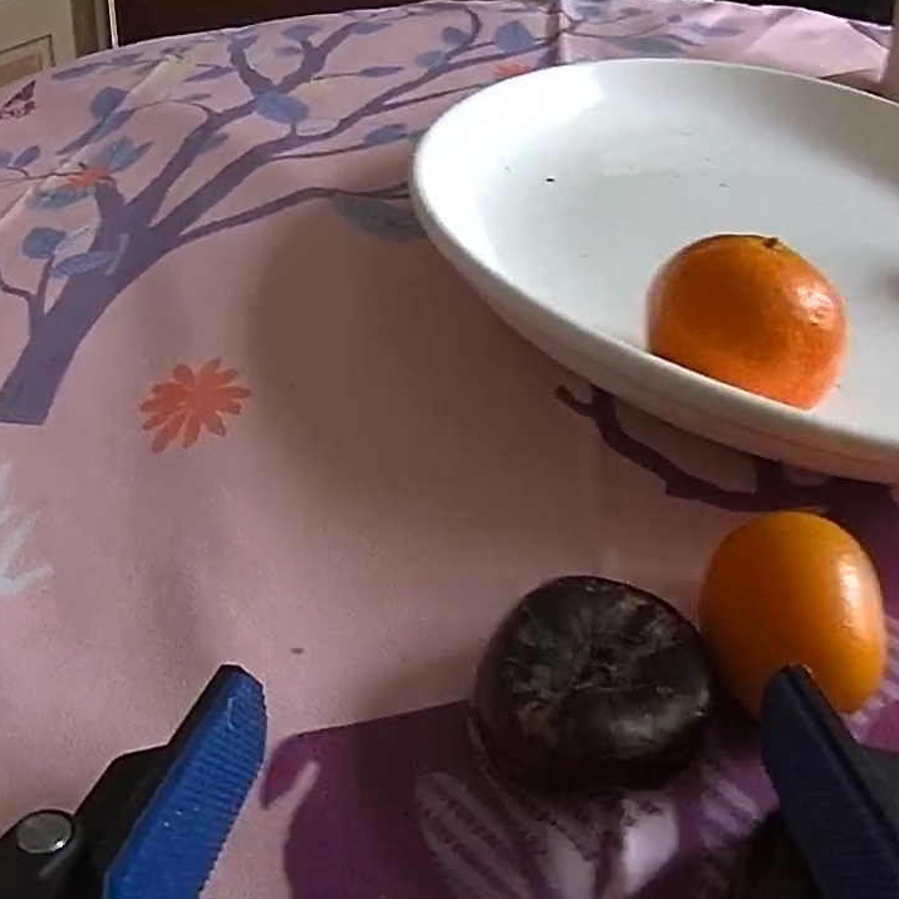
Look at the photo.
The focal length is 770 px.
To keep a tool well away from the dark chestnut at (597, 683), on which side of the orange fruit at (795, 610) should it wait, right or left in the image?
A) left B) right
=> B)
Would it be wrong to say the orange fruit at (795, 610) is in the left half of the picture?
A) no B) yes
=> B)
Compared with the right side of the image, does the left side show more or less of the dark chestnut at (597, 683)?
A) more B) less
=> B)
